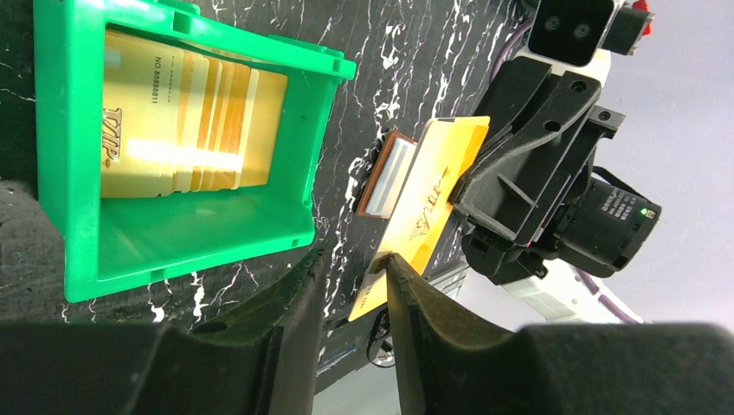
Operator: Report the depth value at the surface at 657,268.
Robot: about 69.9 cm
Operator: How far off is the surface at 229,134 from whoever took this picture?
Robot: about 25.0 cm
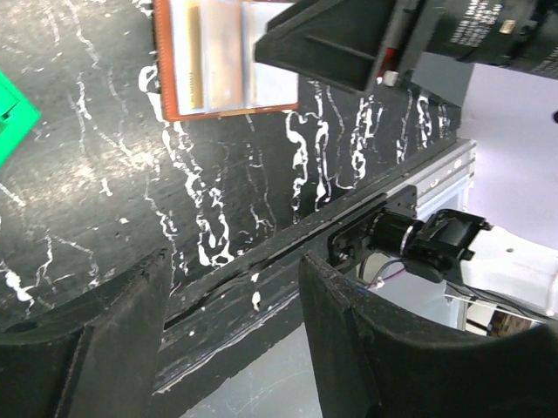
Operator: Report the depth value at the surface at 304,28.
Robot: about 23.9 cm
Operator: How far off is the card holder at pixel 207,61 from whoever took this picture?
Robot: about 32.6 cm
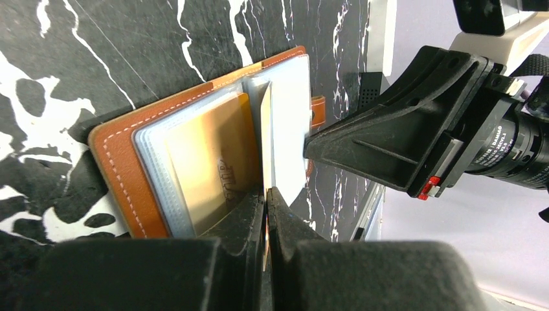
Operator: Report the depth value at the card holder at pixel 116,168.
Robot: about 9.1 cm
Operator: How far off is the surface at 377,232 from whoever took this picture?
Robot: about 64.3 cm
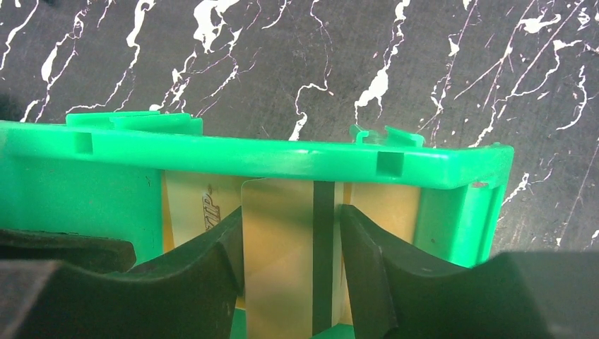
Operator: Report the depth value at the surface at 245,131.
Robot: about 20.1 cm
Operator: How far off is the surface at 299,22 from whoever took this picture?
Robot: about 20.3 cm
